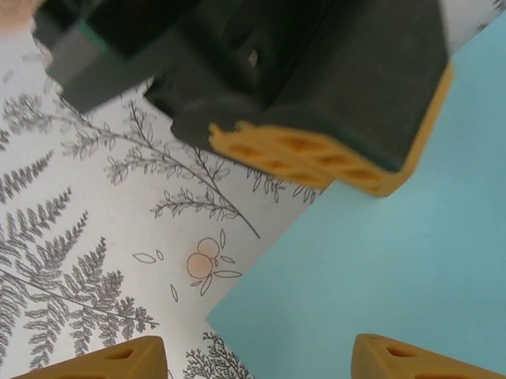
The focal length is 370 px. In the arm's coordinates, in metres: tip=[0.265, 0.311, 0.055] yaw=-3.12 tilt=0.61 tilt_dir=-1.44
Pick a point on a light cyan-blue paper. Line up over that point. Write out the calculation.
Light cyan-blue paper: at (345, 281)
Spot straight below the gripper: (265, 336)
Offset right in the image ≈ 0.027 m
Offset up in the image ≈ 0.017 m
Image right, in the arm's axes = (cos(yaw), sin(yaw)) = (cos(-3.12), sin(-3.12)) = (-1.000, -0.022)
Image up, in the arm's axes = (-sin(yaw), cos(yaw)) = (0.022, -1.000)
Move = offset right * image right + offset up * image up = 0.027 * (-1.000, -0.022) + 0.017 * (0.022, -1.000) = (-0.027, -0.018) m
Goal = tip + move = (0.265, 0.311) + (-0.027, -0.018) = (0.238, 0.293) m
Distance to move = sqrt((-0.027)^2 + (-0.018)^2) = 0.032 m
Already lined up (within 0.02 m)? 0.032 >= 0.02, so no
